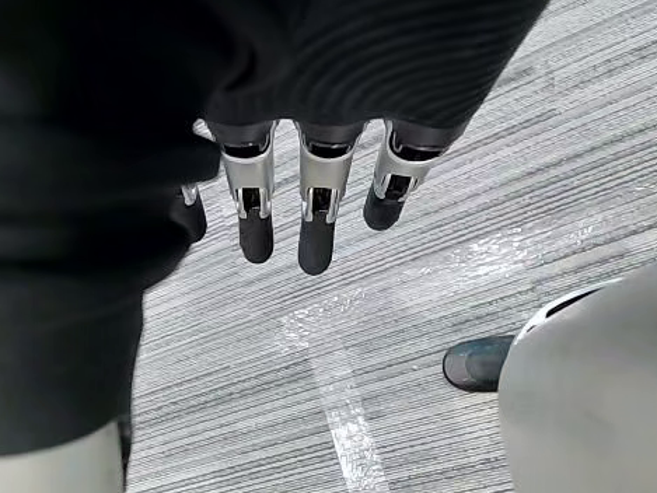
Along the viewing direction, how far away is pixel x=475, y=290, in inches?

Roughly 22.0 inches from the viewpoint.

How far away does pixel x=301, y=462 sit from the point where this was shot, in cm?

I'd estimate 56.3 centimetres.

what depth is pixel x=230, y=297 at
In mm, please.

It's 644 millimetres away.

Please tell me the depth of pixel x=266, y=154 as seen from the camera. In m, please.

Depth: 0.118 metres.

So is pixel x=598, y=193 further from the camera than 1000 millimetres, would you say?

no

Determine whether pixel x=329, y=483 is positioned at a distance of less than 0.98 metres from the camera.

yes

